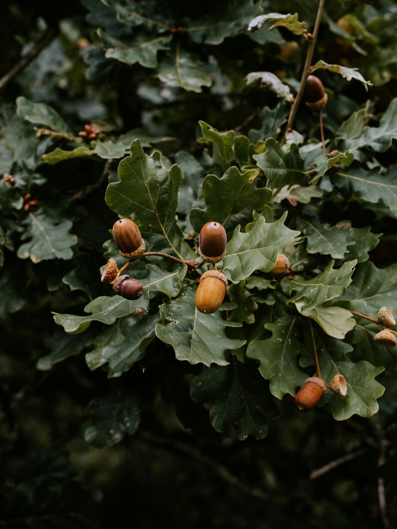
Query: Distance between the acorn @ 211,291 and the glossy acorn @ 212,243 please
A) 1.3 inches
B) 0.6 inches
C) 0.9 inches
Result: A
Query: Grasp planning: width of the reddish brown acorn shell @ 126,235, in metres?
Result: 0.016 metres
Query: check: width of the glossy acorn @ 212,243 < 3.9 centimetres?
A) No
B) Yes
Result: B
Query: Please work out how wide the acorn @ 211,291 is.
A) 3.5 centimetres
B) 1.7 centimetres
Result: B
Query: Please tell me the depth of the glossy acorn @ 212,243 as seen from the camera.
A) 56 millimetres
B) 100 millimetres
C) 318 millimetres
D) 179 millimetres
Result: C
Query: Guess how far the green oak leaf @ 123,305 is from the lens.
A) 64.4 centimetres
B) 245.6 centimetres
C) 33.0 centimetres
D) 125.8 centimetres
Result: C
